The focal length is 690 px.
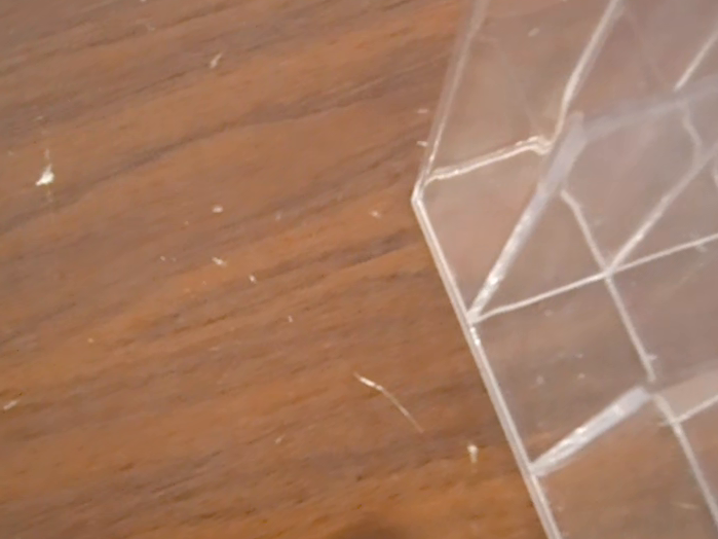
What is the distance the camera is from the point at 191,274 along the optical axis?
0.467 ft

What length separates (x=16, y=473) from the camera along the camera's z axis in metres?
0.12

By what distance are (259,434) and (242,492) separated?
0.43 inches

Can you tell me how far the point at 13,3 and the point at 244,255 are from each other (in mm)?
80

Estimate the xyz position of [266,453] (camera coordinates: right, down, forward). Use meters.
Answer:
(-0.017, 0.033, 0.127)

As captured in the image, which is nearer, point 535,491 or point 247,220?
point 535,491

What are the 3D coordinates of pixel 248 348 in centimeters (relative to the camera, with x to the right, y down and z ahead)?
(-2.2, 1.5, 13.6)

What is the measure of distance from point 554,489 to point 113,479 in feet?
0.27

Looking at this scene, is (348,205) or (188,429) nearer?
(188,429)

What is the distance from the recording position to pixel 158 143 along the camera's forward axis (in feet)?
0.51

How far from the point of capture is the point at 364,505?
0.12m

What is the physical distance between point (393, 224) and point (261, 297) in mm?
32

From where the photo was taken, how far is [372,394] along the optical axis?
135 millimetres

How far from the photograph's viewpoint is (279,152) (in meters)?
0.16

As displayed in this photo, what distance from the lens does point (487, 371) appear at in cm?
13.8

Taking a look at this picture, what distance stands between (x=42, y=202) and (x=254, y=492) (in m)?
0.07

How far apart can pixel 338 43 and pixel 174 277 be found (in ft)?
0.21

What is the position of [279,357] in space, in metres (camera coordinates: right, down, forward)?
(-0.016, 0.017, 0.136)

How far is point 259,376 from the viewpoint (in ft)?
0.44

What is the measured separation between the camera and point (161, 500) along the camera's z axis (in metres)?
0.12
